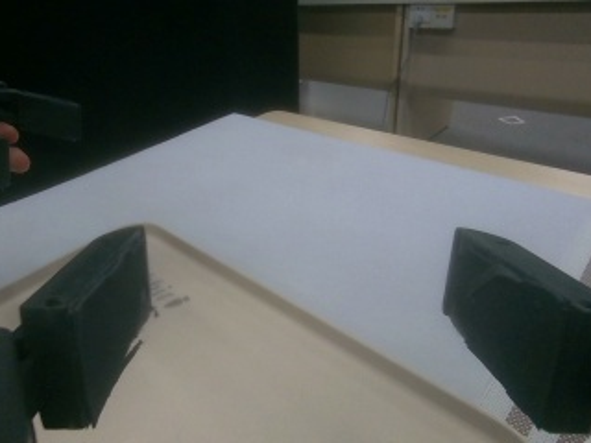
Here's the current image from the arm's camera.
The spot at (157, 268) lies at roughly 34.7 cm from the camera.
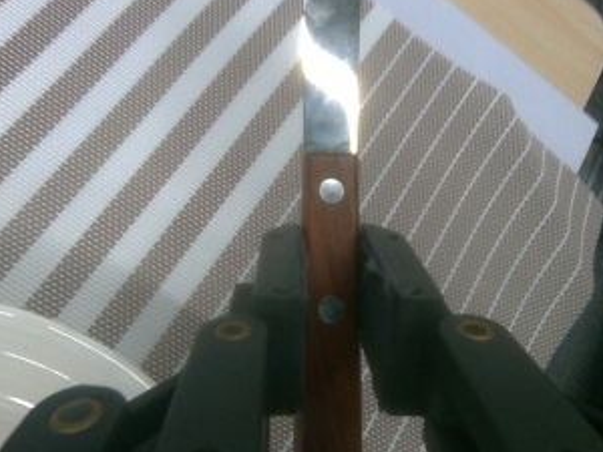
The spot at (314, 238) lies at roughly 9.0 cm from the camera.
